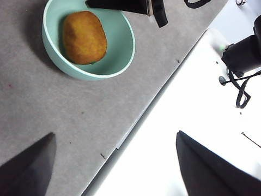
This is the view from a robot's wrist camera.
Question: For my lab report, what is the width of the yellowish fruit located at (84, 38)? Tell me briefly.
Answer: Roughly 5.5 cm.

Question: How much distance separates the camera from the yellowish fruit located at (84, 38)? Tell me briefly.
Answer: Maybe 30.0 cm.

